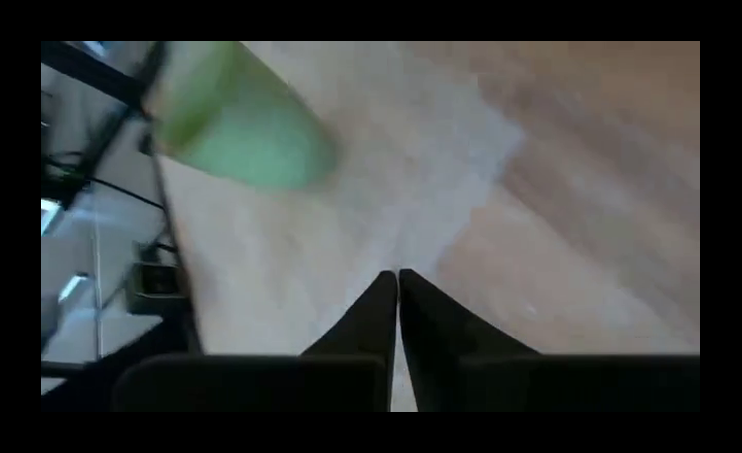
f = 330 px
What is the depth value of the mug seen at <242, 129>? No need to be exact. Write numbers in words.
Twenty centimetres.

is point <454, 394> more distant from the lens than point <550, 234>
No.

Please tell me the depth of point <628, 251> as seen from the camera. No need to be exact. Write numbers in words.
Sixteen centimetres.

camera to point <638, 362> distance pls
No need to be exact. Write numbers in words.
Three centimetres.

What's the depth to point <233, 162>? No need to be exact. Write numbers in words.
Twenty-two centimetres.

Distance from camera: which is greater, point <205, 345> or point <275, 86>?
Point <205, 345>.

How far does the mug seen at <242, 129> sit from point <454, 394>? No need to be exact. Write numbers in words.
Nineteen centimetres.

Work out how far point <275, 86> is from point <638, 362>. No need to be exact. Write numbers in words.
Twenty-two centimetres.

